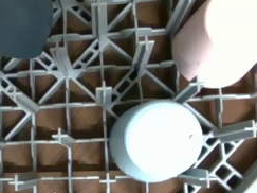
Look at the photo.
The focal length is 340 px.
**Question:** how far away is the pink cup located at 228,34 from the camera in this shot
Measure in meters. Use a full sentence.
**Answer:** The camera sees the pink cup located at 228,34 at a depth of 0.289m.

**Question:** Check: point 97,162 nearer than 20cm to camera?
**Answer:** no

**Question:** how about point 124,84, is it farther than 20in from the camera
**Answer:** no

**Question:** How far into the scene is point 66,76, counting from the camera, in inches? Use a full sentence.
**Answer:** The z-distance from the camera to point 66,76 is 14.2in.

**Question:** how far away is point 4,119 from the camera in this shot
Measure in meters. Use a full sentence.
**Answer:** The distance between the lens and point 4,119 is 0.357m.

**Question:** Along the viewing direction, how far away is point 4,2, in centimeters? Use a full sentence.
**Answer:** Point 4,2 sits 23.5cm from the camera.

